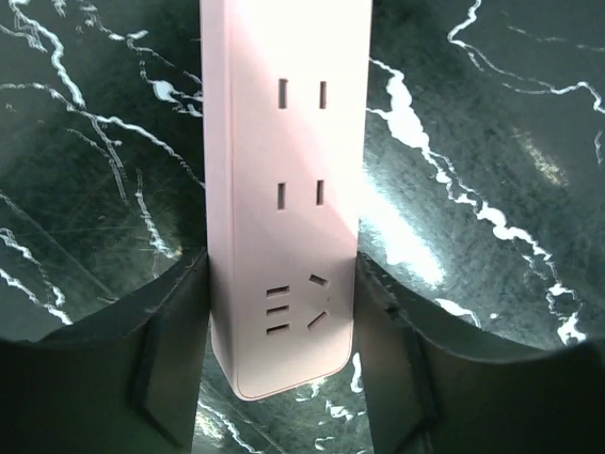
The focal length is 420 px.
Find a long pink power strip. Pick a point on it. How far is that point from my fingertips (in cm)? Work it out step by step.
Where the fingertips would meet: pixel (284, 263), depth ≈ 14.9 cm
Long pink power strip: pixel (286, 12), depth ≈ 10.6 cm
Forward = object depth - fingertip depth = 10.6 - 14.9 = -4.3 cm
Right of the fingertips ≈ 0.1 cm
Down from the fingertips ≈ -7.0 cm
Straight-line distance = √(forward² + right² + down²) = √((-4.3)² + 0.1² + (-7.0)²) = 8.2 cm
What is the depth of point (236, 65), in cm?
10.5
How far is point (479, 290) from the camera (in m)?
0.169
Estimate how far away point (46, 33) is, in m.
0.135
